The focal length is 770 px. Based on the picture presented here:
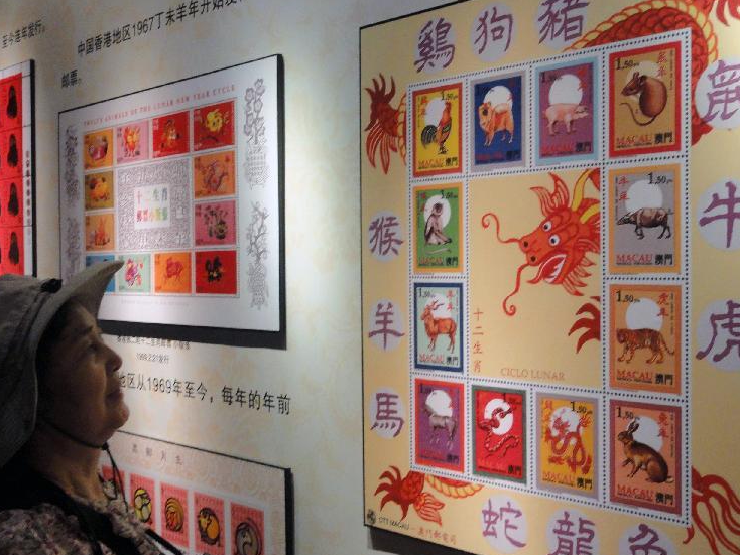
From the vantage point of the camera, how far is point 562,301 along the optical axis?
52.8 inches

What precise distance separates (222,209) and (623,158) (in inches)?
43.1

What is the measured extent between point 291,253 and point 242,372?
37 cm

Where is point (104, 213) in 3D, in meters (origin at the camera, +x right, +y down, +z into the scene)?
(-0.84, -0.20, 2.42)

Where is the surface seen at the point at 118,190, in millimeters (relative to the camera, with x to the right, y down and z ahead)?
(-773, -266, 2354)

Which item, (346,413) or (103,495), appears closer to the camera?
(103,495)

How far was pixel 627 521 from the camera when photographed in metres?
1.27

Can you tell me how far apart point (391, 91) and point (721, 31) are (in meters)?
0.65

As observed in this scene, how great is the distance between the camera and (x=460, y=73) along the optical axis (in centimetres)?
148

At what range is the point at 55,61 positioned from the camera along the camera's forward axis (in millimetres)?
2644

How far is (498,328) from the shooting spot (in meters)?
1.43

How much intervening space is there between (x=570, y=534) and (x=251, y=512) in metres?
0.92

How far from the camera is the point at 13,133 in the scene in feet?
9.29

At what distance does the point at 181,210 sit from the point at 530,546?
1289mm

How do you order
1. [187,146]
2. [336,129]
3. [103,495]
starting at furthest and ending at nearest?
[187,146]
[336,129]
[103,495]

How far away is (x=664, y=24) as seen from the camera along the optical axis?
1.21 m

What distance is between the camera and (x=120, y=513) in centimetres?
133

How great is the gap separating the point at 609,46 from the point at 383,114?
1.64 ft

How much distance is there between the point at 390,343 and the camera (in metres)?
1.61

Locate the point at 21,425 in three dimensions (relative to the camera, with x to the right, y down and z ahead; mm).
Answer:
(-545, 232, 1195)

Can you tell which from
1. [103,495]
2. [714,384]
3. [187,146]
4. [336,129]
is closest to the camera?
[714,384]

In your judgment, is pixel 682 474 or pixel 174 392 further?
pixel 174 392

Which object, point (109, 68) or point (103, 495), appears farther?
point (109, 68)
